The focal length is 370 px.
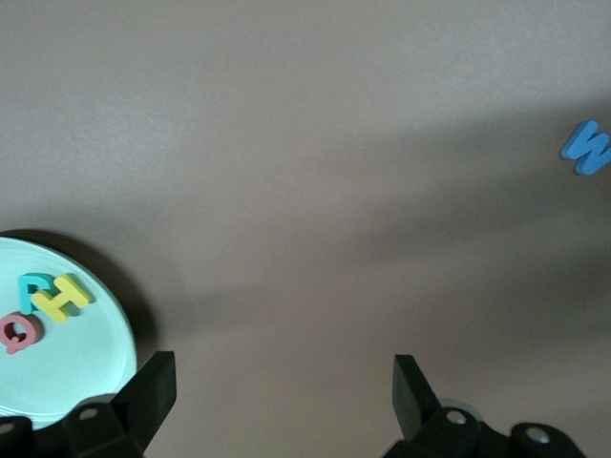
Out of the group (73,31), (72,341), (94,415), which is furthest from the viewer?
(72,341)

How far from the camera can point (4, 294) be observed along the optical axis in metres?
0.308

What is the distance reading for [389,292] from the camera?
0.325 metres

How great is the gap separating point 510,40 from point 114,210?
0.337 meters

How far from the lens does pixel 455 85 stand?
0.936 ft

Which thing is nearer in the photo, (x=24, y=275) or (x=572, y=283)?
(x=24, y=275)

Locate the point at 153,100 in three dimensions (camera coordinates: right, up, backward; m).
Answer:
(-0.118, 0.101, -0.279)

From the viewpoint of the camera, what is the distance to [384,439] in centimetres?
36.4

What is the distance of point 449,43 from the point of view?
0.911 feet

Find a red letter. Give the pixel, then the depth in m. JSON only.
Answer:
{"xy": [19, 332], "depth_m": 0.317}

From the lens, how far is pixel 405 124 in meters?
0.291

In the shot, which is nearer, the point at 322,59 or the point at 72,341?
the point at 322,59

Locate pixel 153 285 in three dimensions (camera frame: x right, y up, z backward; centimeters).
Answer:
(-13.2, -4.5, -31.5)

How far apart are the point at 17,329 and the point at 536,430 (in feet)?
1.250

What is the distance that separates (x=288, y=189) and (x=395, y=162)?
8.9cm

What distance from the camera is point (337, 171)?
29.8cm

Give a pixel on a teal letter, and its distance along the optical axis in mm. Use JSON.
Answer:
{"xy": [33, 284], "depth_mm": 305}

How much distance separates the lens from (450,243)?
0.317 metres

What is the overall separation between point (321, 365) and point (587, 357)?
0.836 ft
